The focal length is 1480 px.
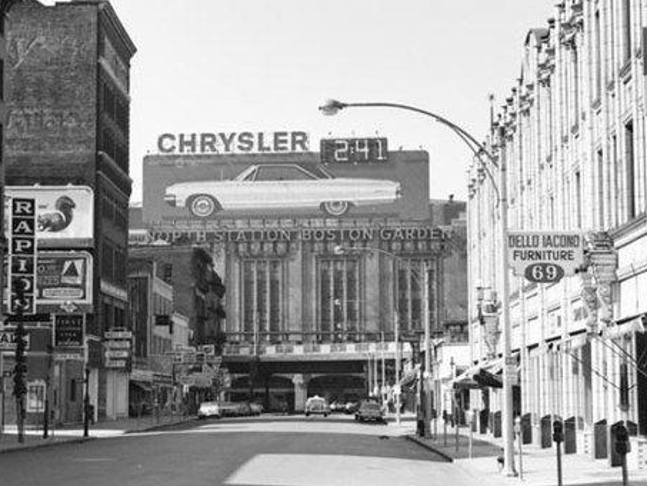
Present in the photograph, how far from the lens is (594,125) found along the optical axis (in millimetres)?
39541

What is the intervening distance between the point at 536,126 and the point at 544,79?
3.37 meters

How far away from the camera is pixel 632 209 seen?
35842 millimetres

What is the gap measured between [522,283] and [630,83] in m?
18.7

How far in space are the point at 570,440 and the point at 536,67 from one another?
1406 cm

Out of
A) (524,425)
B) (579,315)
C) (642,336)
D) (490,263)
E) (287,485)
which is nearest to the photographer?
(287,485)

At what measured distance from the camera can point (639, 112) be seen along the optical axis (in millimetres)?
32973

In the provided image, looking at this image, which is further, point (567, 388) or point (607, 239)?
point (567, 388)

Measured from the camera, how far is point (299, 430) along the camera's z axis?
72.6 m

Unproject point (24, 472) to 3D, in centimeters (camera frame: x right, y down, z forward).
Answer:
(-698, 536, 3456)

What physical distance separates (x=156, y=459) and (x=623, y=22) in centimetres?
1699

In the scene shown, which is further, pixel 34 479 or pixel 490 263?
pixel 490 263

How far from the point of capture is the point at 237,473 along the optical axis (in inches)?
1313

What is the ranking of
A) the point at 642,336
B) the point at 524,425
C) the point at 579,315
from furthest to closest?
the point at 524,425, the point at 579,315, the point at 642,336

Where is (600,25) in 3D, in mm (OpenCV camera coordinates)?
(7270, -5719, 38990)

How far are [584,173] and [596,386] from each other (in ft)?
19.4

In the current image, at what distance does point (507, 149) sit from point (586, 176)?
65.3ft

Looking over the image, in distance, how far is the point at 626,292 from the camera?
35.9 m

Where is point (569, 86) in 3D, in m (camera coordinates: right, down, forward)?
(7.31, -4.66, 44.20)

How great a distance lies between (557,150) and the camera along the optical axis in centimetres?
4649

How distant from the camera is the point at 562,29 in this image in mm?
44319

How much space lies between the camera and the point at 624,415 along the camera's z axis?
119ft
